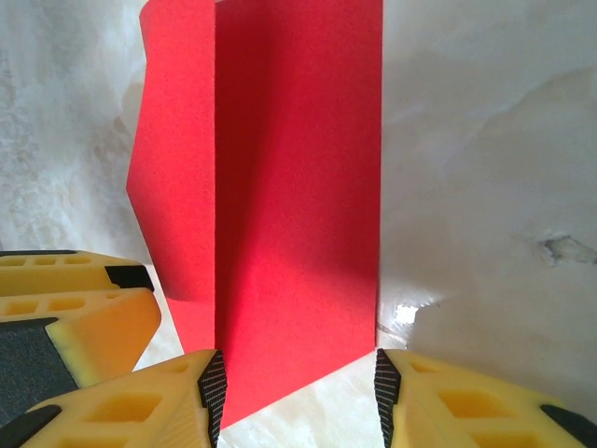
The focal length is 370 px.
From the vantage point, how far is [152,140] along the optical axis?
152 millimetres

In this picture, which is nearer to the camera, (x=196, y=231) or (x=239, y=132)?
(x=239, y=132)

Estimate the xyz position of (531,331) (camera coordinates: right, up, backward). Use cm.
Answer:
(4.8, -2.1, -7.5)

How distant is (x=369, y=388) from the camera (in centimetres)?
11.0

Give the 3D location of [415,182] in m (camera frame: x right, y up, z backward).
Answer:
(0.026, 0.010, -0.082)

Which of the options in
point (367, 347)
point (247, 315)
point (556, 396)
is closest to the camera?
point (556, 396)

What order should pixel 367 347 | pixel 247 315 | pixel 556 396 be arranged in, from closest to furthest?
pixel 556 396 → pixel 367 347 → pixel 247 315

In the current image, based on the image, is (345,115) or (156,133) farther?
(156,133)

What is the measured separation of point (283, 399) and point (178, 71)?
0.13 meters

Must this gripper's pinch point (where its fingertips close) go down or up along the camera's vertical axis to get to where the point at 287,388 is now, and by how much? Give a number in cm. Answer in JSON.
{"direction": "down", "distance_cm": 2.6}

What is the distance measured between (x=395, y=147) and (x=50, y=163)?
10.55 inches

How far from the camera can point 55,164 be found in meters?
0.25

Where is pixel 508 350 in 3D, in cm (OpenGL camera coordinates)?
(4.6, -2.7, -7.9)

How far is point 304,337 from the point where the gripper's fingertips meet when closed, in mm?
29

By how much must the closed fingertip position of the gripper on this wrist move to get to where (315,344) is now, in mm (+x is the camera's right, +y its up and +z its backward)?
(5, -3, -27)

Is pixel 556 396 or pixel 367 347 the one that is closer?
pixel 556 396

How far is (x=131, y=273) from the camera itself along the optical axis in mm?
158

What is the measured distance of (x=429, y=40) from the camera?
0.07 meters

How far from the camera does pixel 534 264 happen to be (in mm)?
71

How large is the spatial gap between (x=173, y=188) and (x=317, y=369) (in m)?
0.09

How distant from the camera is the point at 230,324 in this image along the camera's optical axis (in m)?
0.15

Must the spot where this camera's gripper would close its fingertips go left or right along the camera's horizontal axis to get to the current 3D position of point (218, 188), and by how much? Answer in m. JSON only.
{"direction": "left", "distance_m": 0.028}

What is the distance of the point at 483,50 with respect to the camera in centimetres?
6.6

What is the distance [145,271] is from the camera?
16.1cm

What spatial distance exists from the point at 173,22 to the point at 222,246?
0.08 metres

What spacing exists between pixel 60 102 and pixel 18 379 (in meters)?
0.17

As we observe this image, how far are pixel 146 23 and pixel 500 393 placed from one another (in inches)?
6.09
